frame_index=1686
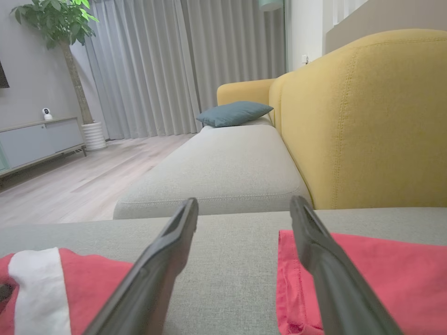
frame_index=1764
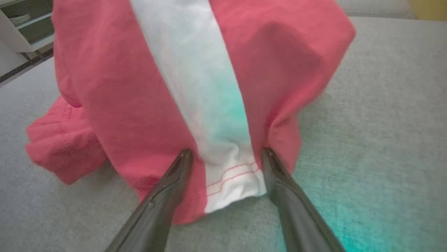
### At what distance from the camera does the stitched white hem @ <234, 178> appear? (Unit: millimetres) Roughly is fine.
87 mm

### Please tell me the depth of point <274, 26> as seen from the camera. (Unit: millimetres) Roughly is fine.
72 mm

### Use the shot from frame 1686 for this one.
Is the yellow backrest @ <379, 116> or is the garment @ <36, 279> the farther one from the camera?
the yellow backrest

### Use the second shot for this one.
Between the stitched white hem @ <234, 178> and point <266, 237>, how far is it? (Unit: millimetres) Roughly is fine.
30 mm

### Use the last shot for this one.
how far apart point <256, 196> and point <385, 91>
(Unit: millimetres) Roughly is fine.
114 mm

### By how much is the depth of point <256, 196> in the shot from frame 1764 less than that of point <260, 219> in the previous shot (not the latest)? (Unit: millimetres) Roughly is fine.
310 mm

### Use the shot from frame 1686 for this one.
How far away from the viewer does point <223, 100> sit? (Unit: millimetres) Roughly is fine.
2926 mm

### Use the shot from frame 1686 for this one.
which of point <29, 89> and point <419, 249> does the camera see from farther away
point <29, 89>

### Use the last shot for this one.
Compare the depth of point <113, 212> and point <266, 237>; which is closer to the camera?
point <266, 237>

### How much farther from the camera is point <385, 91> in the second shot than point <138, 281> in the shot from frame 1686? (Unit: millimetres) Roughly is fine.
46 mm

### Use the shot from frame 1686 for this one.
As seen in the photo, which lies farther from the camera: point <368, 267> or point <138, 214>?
point <138, 214>

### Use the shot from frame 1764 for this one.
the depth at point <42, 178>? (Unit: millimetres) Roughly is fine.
128 mm

